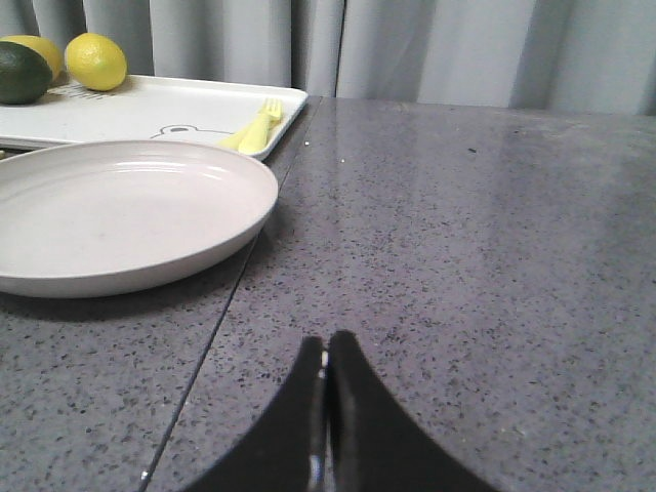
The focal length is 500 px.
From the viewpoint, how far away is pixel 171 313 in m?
0.24

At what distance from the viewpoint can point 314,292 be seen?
26.0 centimetres

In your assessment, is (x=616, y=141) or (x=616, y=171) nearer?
(x=616, y=171)

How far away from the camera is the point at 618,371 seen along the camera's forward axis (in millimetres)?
215

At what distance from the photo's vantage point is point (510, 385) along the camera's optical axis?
8.10 inches

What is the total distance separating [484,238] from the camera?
1.054 feet

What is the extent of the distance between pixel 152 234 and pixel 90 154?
123mm

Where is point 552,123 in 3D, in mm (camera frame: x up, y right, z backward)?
(129, 257, -586)

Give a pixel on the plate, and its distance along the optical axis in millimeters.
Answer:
(112,213), 331 millimeters

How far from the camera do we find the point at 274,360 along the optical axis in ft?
0.70

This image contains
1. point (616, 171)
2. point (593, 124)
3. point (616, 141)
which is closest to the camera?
point (616, 171)

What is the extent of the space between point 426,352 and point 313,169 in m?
0.23

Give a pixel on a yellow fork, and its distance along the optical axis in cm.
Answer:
(254,127), 47.1 cm

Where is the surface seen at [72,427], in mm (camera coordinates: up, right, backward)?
(-69, -92, -180)

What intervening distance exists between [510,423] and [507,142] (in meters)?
0.38

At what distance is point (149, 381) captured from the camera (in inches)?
7.91

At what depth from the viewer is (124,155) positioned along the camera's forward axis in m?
0.39

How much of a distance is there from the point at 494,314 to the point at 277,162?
247 millimetres

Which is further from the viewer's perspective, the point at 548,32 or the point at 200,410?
the point at 548,32
